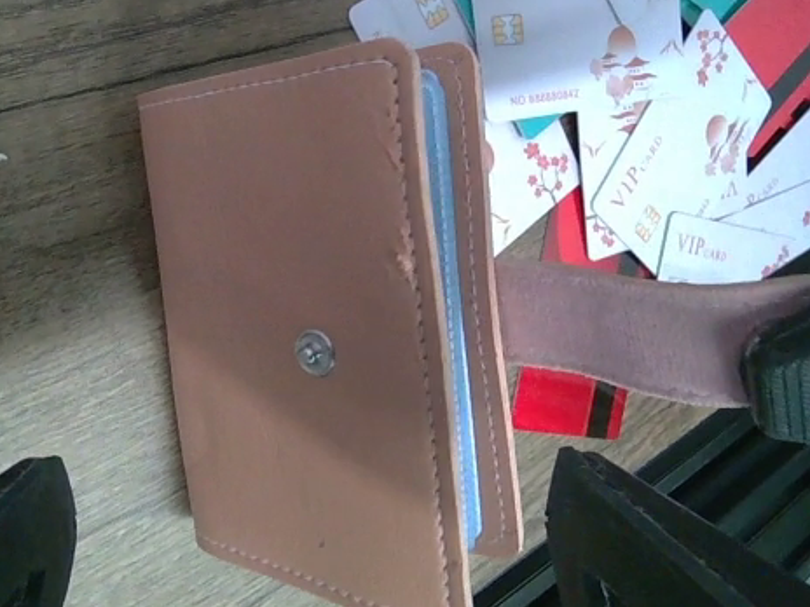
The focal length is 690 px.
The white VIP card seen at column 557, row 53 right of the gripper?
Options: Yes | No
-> Yes
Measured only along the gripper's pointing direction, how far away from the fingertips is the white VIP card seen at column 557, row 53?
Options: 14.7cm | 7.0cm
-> 14.7cm
